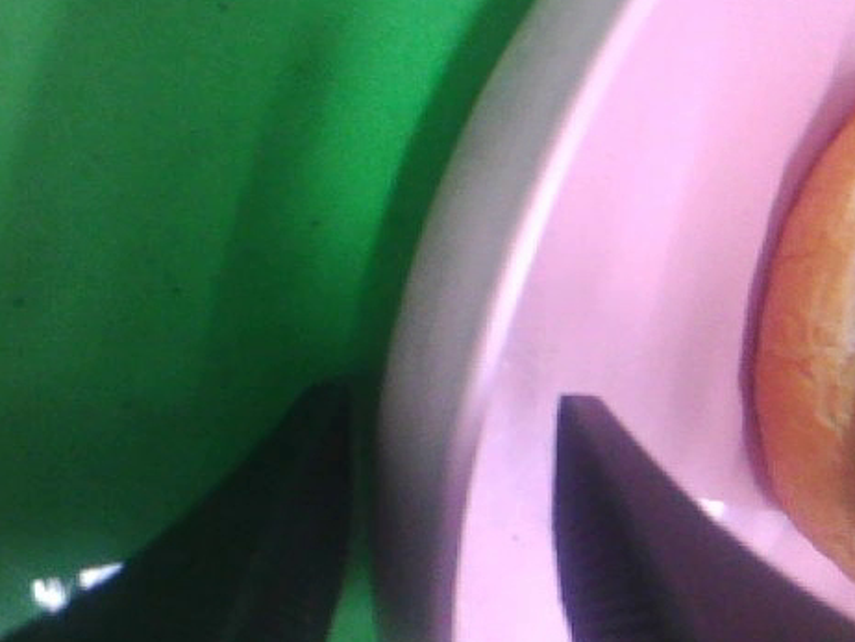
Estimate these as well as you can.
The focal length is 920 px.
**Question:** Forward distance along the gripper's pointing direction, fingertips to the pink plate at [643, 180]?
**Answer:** About 2.8 cm.

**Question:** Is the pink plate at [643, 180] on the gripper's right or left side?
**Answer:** My answer: right.

